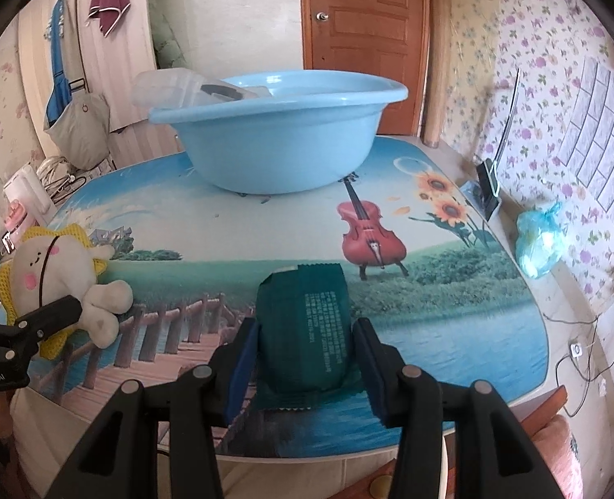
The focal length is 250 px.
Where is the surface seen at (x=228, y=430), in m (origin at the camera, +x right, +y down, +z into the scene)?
(-0.036, 0.083, 0.090)

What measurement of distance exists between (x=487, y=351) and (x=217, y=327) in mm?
157

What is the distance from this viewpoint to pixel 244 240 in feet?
0.591

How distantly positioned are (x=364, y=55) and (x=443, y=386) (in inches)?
71.07

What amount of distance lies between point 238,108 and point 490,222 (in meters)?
1.329

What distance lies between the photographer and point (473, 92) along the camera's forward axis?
1075 mm

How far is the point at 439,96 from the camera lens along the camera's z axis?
133.8cm

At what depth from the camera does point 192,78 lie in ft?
0.435

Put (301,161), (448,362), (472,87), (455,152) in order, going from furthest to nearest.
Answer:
(455,152) → (472,87) → (301,161) → (448,362)

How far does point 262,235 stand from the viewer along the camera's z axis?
184mm

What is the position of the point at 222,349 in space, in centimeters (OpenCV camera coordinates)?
(-3.2, 3.8, 8.7)

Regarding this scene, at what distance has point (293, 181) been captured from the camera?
19.9cm

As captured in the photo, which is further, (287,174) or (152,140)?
(152,140)

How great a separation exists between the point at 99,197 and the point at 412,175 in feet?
1.343

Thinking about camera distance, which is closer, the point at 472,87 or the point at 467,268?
the point at 467,268

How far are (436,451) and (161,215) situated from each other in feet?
0.840

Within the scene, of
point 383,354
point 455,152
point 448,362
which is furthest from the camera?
point 455,152

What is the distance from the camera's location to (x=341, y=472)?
78mm

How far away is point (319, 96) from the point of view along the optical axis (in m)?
0.125

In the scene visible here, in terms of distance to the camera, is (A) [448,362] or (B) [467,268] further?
(B) [467,268]

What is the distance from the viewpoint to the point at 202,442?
45 millimetres

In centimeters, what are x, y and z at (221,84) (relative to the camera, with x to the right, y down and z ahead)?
(-6.8, -13.3, 16.2)

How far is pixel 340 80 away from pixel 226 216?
0.237 m
